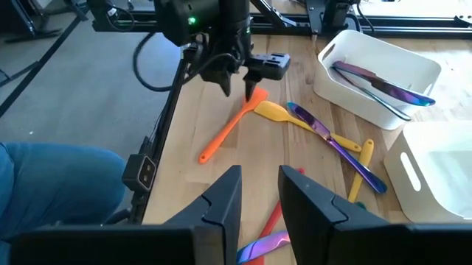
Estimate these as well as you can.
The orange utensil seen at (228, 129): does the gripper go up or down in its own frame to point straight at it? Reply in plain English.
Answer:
Shift down.
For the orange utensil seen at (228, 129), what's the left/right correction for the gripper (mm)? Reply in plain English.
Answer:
I'd say 33 millimetres to the left.
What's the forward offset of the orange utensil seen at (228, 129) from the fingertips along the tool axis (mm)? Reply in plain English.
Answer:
Something like 330 millimetres.
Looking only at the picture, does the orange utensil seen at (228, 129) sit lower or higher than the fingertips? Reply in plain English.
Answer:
The orange utensil seen at (228, 129) is higher in the picture.
